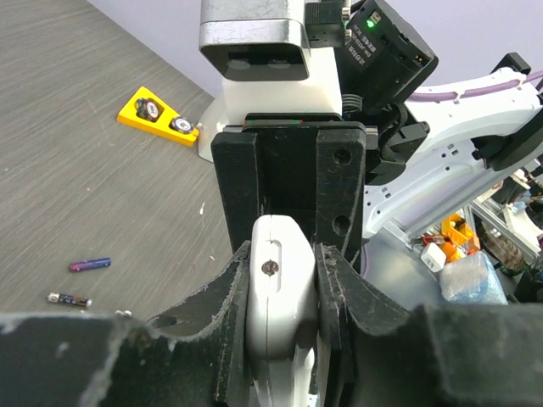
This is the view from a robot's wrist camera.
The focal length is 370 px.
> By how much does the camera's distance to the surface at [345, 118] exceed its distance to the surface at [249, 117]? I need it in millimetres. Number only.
60
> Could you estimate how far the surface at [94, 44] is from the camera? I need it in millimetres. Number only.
699
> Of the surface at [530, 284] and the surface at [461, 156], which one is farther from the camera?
surface at [530, 284]
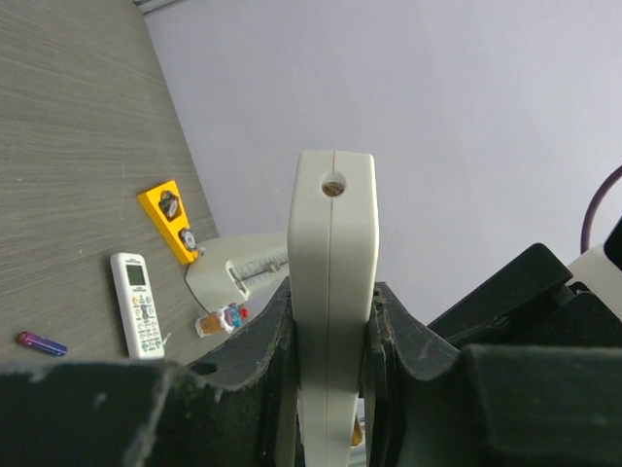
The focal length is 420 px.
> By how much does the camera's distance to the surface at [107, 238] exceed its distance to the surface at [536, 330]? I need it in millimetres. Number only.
329
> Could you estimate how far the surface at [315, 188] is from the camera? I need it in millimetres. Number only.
97
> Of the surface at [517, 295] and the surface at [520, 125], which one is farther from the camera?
surface at [520, 125]
